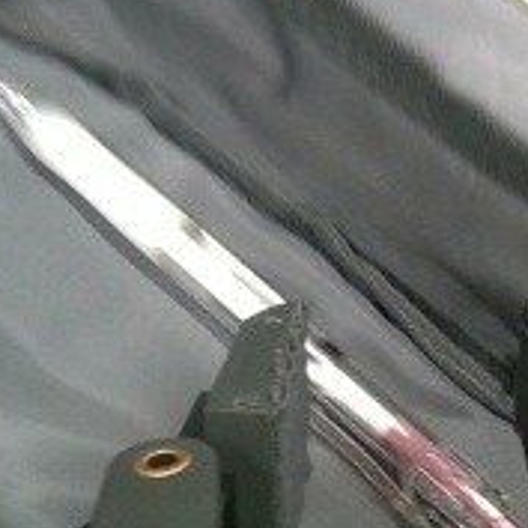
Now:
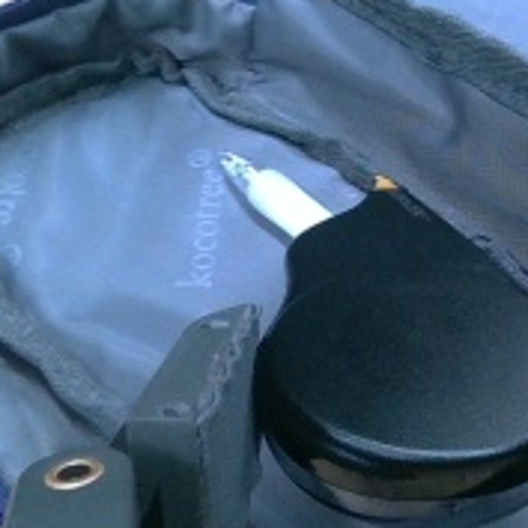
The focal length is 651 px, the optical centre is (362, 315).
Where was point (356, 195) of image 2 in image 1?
[165, 147]
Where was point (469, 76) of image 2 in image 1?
[302, 18]
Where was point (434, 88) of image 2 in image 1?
[261, 28]
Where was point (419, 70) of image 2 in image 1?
[244, 4]
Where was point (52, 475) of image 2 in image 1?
on the gripper
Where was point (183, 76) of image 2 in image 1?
out of view
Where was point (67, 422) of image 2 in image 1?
out of view
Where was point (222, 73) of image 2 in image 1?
out of view
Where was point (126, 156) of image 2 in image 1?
out of view
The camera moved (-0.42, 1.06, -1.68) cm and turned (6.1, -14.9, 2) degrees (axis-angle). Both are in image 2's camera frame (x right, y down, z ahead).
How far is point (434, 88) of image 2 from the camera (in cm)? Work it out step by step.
Same point in image 1: (261, 28)
Lens distortion: small
With the camera's turn undone = (261, 28) rotated by (-6.1, 14.9, -2) degrees = (424, 110)
Disparity in y = 110 - 88 = 22 px
Pixels from centre = 110 - 315 = -205 px
Depth = (focal length · move down - pixels from centre · move ahead) / disparity = (651 · 1.06 - (-205) · (-1.68)) / 22 = (690.06 - 344.4) / 22 = 345.66 / 22 = 15.7 cm
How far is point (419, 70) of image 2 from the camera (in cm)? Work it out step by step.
Same point in image 1: (244, 4)
Lens distortion: small
With the camera's turn undone = (244, 4) rotated by (-6.1, 14.9, -2) degrees = (407, 90)
Disparity in y = 90 - 70 = 20 px
Pixels from centre = 90 - 315 = -225 px
Depth = (focal length · move down - pixels from centre · move ahead) / disparity = (651 · 1.06 - (-225) · (-1.68)) / 20 = (690.06 - 378) / 20 = 312.06 / 20 = 15.6 cm
